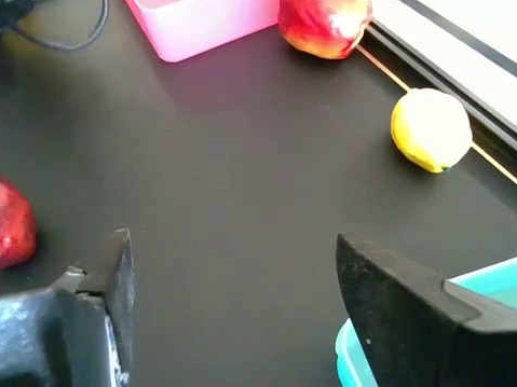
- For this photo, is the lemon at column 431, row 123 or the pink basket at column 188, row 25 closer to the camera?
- That would be the lemon.
